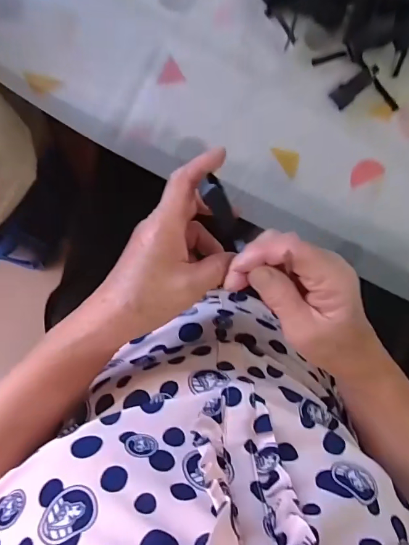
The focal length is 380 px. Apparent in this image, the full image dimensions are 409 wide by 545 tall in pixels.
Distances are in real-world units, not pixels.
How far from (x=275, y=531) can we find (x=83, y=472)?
11.1cm

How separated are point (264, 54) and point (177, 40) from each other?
0.269 ft

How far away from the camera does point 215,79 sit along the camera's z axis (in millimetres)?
351

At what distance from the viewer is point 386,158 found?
379 millimetres

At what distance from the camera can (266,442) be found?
253mm

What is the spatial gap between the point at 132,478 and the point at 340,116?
35.3cm

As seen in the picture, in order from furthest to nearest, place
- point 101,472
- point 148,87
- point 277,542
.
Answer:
point 148,87
point 101,472
point 277,542

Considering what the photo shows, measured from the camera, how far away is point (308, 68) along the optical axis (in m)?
0.368

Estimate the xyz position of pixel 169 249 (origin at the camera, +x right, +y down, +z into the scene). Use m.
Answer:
(-0.024, -0.015, 0.254)

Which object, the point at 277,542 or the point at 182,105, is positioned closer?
the point at 277,542

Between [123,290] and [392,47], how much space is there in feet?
1.139

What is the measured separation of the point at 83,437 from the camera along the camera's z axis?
237 mm

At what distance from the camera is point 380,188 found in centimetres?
37.4

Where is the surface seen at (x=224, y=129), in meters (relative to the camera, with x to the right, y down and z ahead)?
(0.017, -0.130, 0.352)

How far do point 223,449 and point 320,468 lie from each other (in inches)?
2.47

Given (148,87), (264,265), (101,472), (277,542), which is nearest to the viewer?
(277,542)

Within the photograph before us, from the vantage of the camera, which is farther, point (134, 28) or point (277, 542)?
point (134, 28)

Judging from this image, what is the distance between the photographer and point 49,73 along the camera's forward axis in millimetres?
327

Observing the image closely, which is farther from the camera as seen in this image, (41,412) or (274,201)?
(274,201)

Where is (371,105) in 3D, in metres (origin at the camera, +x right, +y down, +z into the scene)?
(0.158, -0.159, 0.378)

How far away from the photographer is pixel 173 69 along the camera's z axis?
34.8 centimetres

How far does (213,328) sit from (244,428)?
0.101 metres

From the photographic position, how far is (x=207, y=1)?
35.4 cm
